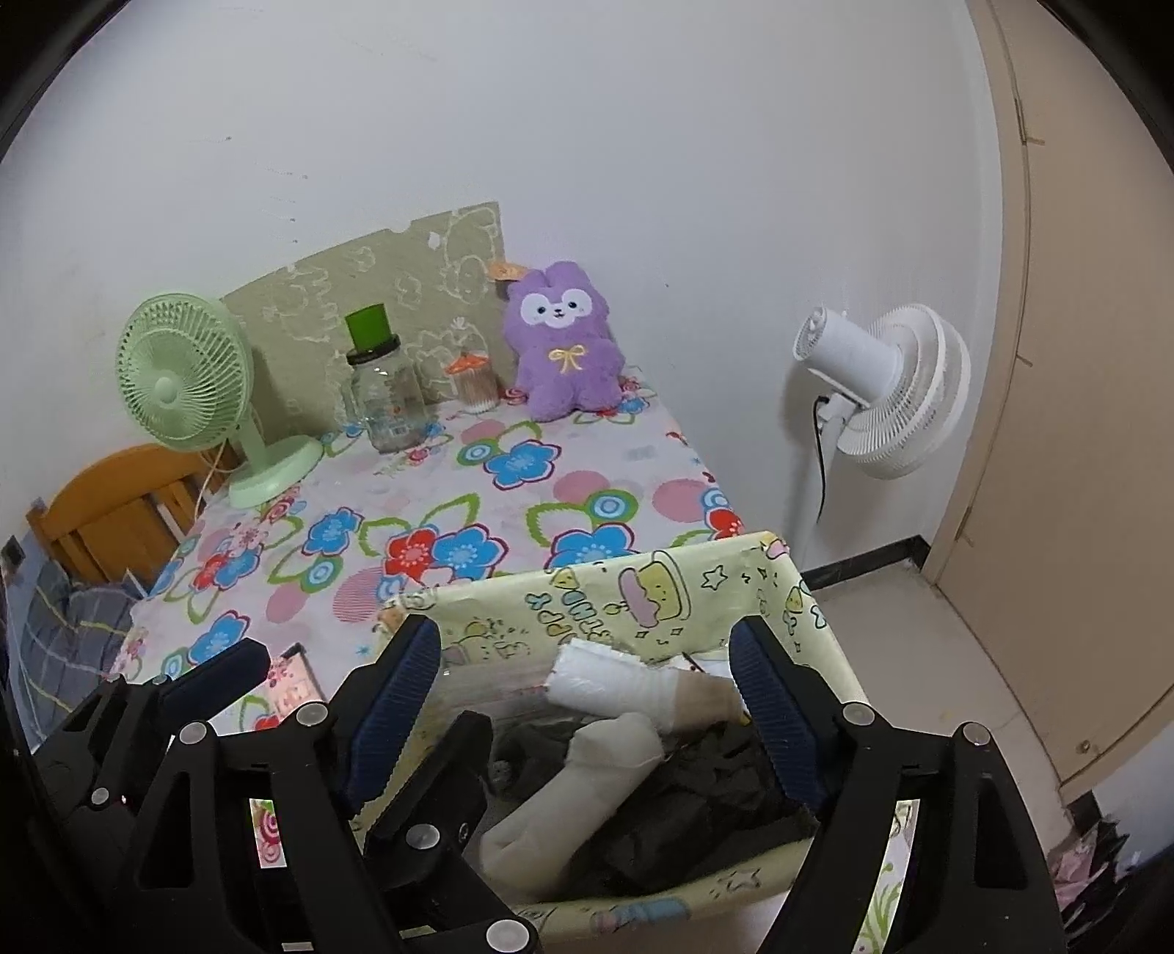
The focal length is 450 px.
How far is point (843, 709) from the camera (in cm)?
7.1
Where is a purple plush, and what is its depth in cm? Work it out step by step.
Location: (556, 329)
Opposite edges: (516, 350), (609, 329)
Span in the image = sqrt((609 - 516)^2 + (350 - 329)^2) = 95 px
Actual span ≈ 12.1 cm
Distance = focal length * actual span / span in the image = 450 * 12.1 / 95 = 57.3 cm
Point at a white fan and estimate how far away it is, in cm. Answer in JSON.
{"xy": [899, 376], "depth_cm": 51.6}
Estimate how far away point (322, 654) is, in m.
0.30
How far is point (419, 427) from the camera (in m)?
0.55
